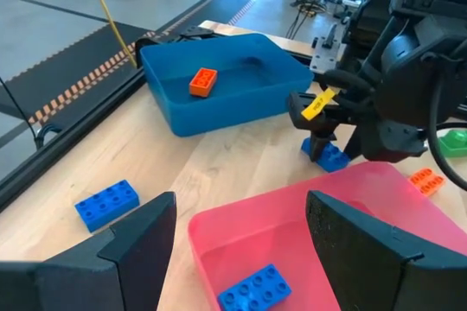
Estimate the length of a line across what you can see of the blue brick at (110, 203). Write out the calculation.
Actual span ≈ 6.2 cm
Edge pixels: (82, 218), (134, 191)
Span in the image = √((134 − 82)² + (218 − 191)²) = 59 px
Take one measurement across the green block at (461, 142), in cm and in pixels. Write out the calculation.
Actual span ≈ 4.2 cm
Edge pixels: (461, 130), (461, 156)
Span in the image = 156 − 130 = 26 px
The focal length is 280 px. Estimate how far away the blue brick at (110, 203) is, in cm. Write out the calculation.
Depth = focal length × actual span ÷ span in the image = 280 × 6.2 ÷ 59 = 29.4 cm
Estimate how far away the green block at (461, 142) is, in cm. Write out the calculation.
Depth = focal length × actual span ÷ span in the image = 280 × 4.2 ÷ 26 = 45.2 cm
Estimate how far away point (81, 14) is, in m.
2.80
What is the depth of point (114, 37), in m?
2.49
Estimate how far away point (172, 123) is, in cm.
41.1
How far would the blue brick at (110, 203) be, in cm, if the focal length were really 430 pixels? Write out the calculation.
Depth = focal length × actual span ÷ span in the image = 430 × 6.2 ÷ 59 = 45.2 cm
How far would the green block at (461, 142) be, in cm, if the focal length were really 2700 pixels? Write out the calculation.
Depth = focal length × actual span ÷ span in the image = 2700 × 4.2 ÷ 26 = 436.2 cm
